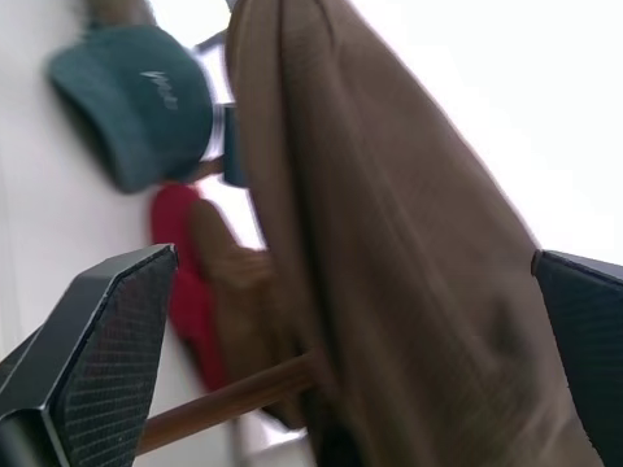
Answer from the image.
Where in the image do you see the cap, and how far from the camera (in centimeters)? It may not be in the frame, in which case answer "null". column 142, row 103, 52.3 cm
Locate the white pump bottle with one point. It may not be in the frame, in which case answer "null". null
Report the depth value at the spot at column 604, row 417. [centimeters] 8.5 cm
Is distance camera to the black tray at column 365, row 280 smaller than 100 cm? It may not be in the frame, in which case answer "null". null
